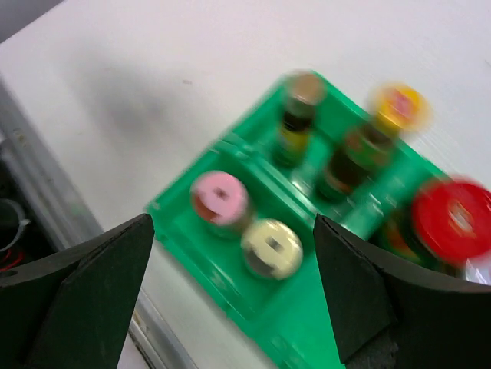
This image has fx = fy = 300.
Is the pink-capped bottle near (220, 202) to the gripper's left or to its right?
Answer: Left.
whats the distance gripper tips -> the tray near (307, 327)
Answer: 241 millimetres.
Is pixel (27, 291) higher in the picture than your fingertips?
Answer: No.
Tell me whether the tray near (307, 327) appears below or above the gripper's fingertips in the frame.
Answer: Below.
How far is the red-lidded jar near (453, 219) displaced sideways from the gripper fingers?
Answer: Right: 158 millimetres.
